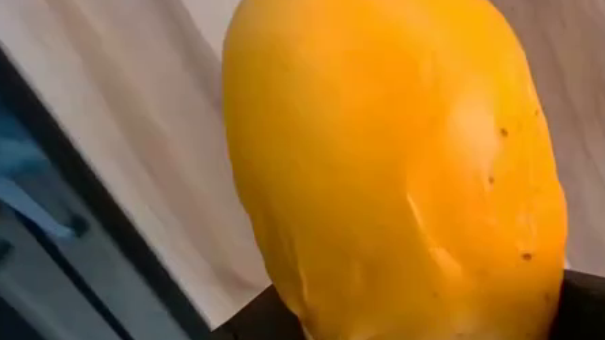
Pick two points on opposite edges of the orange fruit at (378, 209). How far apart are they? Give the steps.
Actual size ≈ 5.2 cm
Edges: (255, 239), (556, 168)
Size in pixels = sqrt((556 - 255)^2 + (239 - 168)^2) = 309 px
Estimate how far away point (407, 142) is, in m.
0.063
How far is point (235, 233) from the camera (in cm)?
21.0
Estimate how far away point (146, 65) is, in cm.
18.2
